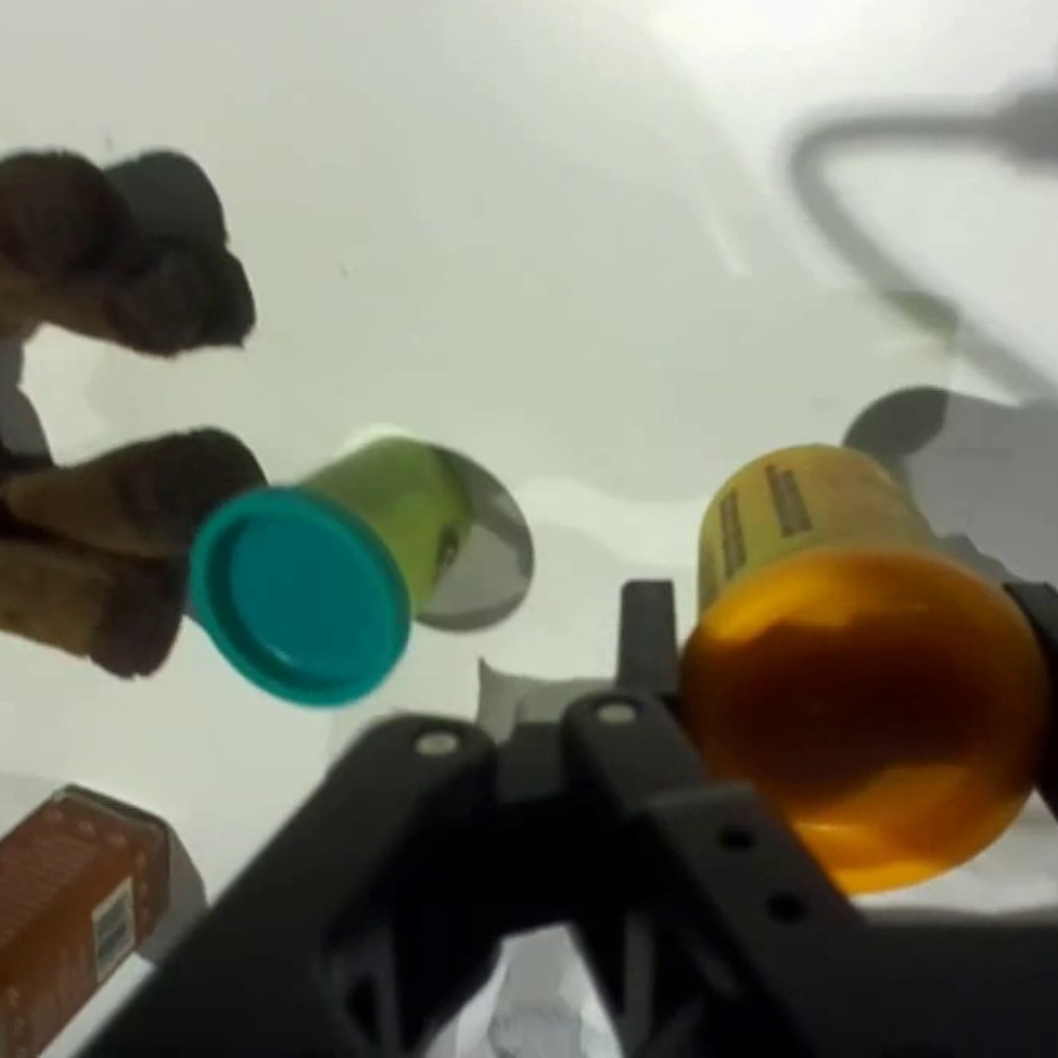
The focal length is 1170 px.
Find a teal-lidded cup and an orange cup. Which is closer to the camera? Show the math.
Teal-lidded cup: at (324, 555), depth ≈ 25.1 cm
Orange cup: at (860, 658), depth ≈ 14.6 cm
Depths: 14.6 < 25.1
Closer to the camera: orange cup
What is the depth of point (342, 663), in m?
0.261
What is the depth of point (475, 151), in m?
0.258
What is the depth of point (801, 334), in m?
0.255
